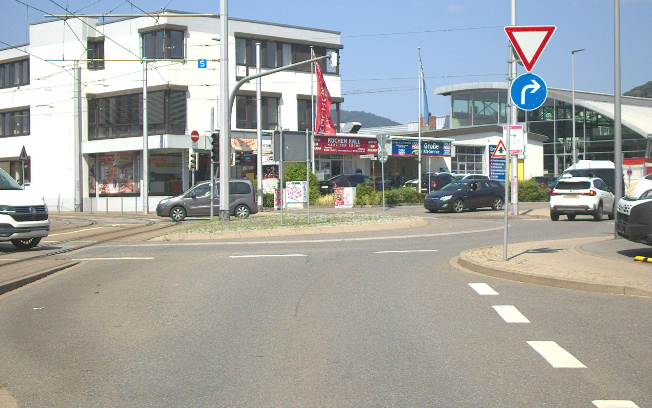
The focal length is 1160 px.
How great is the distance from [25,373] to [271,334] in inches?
117

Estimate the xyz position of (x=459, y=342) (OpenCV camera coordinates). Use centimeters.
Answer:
(129, 134, 1107)

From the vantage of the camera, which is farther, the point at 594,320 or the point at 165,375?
the point at 594,320

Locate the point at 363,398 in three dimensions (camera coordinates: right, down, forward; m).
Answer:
(0.27, 1.37, 8.09)

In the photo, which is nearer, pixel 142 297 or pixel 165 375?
pixel 165 375

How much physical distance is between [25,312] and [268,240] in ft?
46.6

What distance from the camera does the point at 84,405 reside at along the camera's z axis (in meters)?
7.92

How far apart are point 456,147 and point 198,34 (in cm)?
2104

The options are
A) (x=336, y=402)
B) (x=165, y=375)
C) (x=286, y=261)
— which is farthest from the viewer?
(x=286, y=261)

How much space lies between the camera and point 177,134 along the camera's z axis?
64.9 meters

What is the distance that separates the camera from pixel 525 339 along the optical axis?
11.1 meters

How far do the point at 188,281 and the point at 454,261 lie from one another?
18.1 ft

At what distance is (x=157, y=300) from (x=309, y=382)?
20.9 ft

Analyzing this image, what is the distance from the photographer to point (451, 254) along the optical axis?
22745 mm

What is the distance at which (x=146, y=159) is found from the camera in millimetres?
69441

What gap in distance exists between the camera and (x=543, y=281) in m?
16.5

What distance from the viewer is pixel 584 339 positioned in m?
11.1

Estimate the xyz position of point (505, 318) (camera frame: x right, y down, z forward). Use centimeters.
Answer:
(201, 130, 1282)

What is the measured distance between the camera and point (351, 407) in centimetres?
787

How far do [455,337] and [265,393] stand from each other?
3.30 meters

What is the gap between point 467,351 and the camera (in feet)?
34.7

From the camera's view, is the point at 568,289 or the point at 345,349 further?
the point at 568,289

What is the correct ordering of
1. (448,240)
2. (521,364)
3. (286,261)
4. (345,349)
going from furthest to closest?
(448,240) → (286,261) → (345,349) → (521,364)
